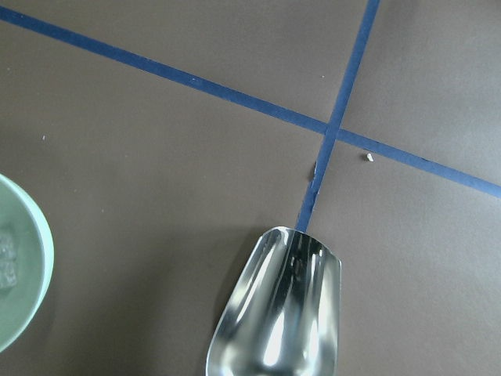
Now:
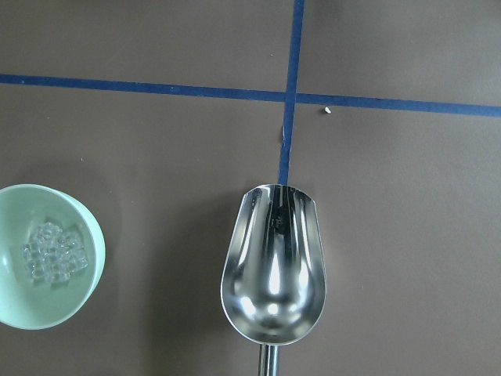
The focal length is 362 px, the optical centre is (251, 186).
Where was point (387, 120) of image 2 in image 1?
[428, 185]
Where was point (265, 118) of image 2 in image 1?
[298, 148]
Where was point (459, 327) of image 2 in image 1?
out of view
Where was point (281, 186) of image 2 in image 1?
[300, 233]
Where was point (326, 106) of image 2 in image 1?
[369, 153]
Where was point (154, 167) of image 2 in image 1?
[145, 172]
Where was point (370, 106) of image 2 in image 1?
[414, 165]
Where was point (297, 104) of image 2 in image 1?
[337, 141]
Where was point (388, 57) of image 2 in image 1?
[443, 117]
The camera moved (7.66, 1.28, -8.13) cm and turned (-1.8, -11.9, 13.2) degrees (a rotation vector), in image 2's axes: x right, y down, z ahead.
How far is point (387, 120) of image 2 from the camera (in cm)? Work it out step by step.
Same point in image 1: (428, 185)
Lens distortion: small
Corrected for the turn = (428, 185) rotated by (1.8, 11.9, -13.2) degrees = (526, 117)
Disparity in x = 526 − 387 = 139 px
Pixels from centre = 526 − 251 = 275 px
Depth = (focal length × move right − pixels from centre × move ahead) ÷ disparity = (362 × 7.66 − 275 × (-8.13)) ÷ 139 = (2772.92 − (-2235.75)) ÷ 139 = 5008.67 ÷ 139 = 36.0 cm
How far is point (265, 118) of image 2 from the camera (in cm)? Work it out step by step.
Same point in image 1: (298, 148)
Lens distortion: small
Corrected for the turn = (298, 148) rotated by (1.8, 11.9, -13.2) degrees = (365, 115)
Disparity in x = 365 − 265 = 100 px
Pixels from centre = 365 − 251 = 114 px
Depth = (focal length × move right − pixels from centre × move ahead) ÷ disparity = (362 × 7.66 − 114 × (-8.13)) ÷ 100 = (2772.92 − (-926.82)) ÷ 100 = 3699.74 ÷ 100 = 37.0 cm
